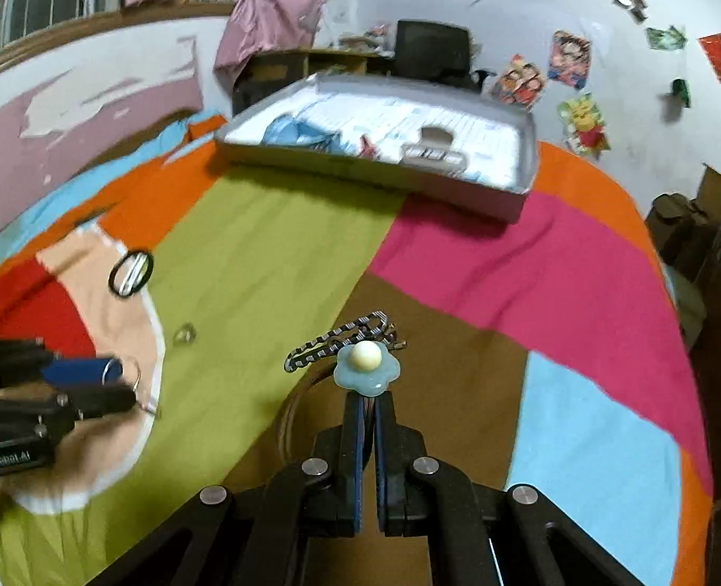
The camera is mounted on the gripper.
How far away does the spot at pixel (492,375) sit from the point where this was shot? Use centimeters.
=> 20cm
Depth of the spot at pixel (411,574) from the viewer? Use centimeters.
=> 11cm
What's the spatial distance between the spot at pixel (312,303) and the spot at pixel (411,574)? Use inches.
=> 8in
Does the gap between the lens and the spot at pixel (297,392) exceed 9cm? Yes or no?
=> yes
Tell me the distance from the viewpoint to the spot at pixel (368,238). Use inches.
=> 11in
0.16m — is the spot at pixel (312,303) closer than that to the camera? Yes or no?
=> no
